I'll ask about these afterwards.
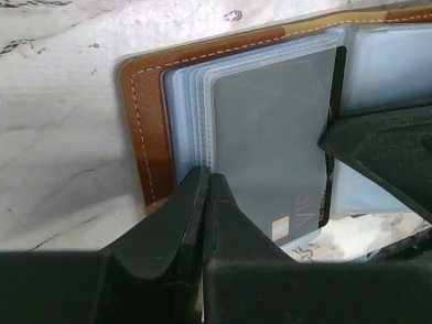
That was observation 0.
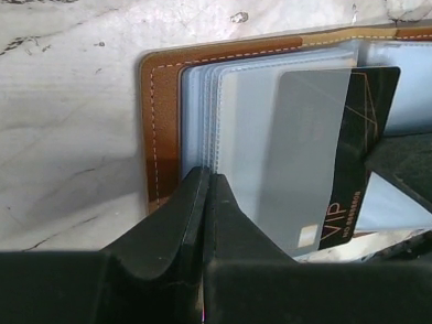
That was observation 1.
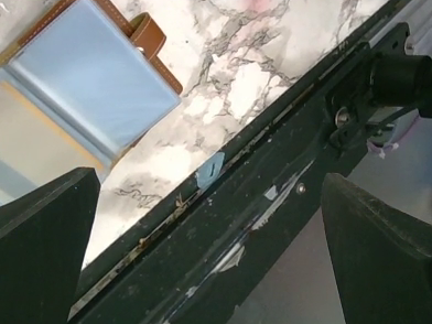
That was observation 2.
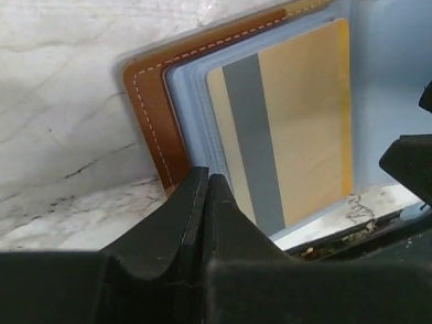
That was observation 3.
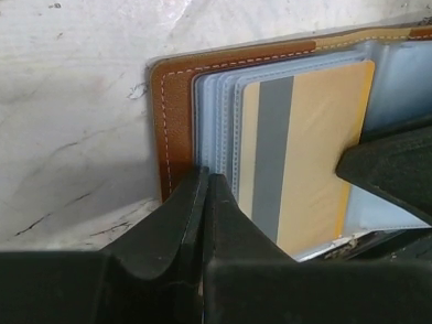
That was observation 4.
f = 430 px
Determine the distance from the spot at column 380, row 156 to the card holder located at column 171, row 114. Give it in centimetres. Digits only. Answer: 8.0
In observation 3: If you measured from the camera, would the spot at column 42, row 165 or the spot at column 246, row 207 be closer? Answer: spot at column 42, row 165
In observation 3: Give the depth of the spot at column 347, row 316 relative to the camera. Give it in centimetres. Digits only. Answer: 3.1
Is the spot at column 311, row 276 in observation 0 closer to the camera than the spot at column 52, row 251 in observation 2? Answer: Yes
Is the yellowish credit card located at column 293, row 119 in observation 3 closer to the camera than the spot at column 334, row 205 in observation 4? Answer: Yes
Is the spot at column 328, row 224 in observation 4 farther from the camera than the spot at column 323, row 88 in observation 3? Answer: Yes
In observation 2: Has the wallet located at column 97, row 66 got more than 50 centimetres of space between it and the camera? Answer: No
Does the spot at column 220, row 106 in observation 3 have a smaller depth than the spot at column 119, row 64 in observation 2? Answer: Yes
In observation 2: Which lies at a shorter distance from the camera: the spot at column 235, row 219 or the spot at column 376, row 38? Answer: spot at column 235, row 219
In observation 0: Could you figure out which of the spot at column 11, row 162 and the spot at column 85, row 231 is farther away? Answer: spot at column 85, row 231
